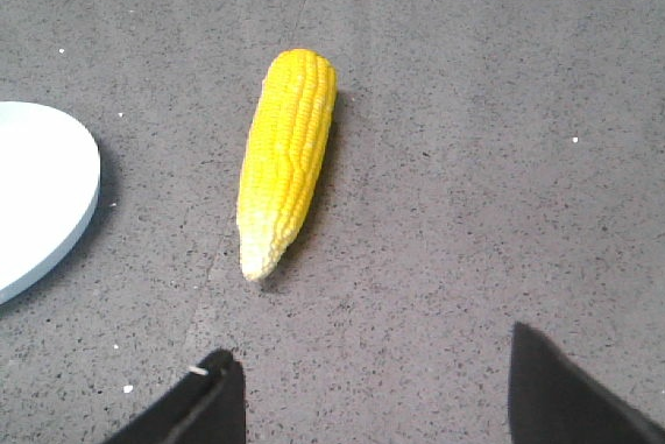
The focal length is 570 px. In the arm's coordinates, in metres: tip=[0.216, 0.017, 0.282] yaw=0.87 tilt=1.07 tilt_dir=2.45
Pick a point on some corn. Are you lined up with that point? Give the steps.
Corn: pixel (288, 133)
Where the gripper would land, going straight down: below the image
Offset right in the image ~ -0.057 m
Offset up in the image ~ 0.226 m
Image right, in the arm's axes = (cos(yaw), sin(yaw)) = (cos(0.87), sin(0.87)) = (0.645, 0.764)
Image up, in the arm's axes = (-sin(yaw), cos(yaw)) = (-0.764, 0.645)
Move = offset right * image right + offset up * image up = -0.057 * (0.645, 0.764) + 0.226 * (-0.764, 0.645) = (-0.209, 0.102) m
Target = tip + move = (0.216, 0.017) + (-0.209, 0.102) = (0.007, 0.119) m
Length of the move = sqrt((-0.209)**2 + 0.102**2) = 0.233 m
Lined up (within 0.02 m)? 0.233 >= 0.02, so no
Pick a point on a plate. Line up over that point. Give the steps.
Plate: pixel (50, 162)
Where the gripper would land, going straight down: below the image
Offset right in the image ~ -0.226 m
Offset up in the image ~ 0.243 m
Image right, in the arm's axes = (cos(yaw), sin(yaw)) = (cos(0.87), sin(0.87)) = (0.645, 0.764)
Image up, in the arm's axes = (-sin(yaw), cos(yaw)) = (-0.764, 0.645)
Move = offset right * image right + offset up * image up = -0.226 * (0.645, 0.764) + 0.243 * (-0.764, 0.645) = (-0.331, -0.016) m
Target = tip + move = (0.216, 0.017) + (-0.331, -0.016) = (-0.115, 0.001) m
Length of the move = sqrt((-0.331)**2 + (-0.016)**2) = 0.331 m
Lined up to begin with (within 0.02 m)? 0.331 >= 0.02, so no
